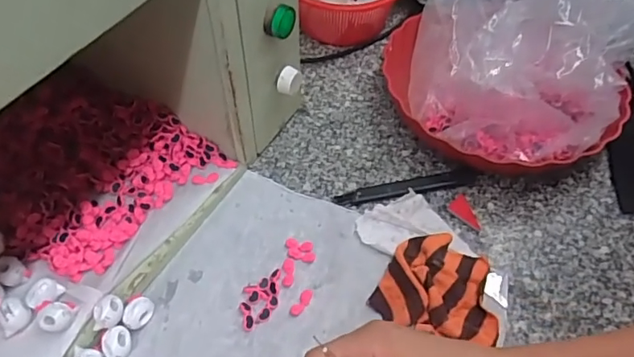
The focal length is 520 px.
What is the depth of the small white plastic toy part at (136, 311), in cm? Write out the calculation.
Edge pixels: (149, 298), (126, 327)
True size parallel to the image plane: about 2.9 cm
Size in pixels = sqrt((149 - 126)^2 + (327 - 298)^2) = 37 px
Depth = focal length * true size / size in pixels = 520 * 2.9 / 37 = 40.8 cm
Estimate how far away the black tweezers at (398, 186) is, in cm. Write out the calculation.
Edge pixels: (332, 201), (480, 172)
True size parallel to the image plane: about 14.5 cm
Size in pixels = sqrt((480 - 332)^2 + (201 - 172)^2) = 151 px
Depth = focal length * true size / size in pixels = 520 * 14.5 / 151 = 49.9 cm
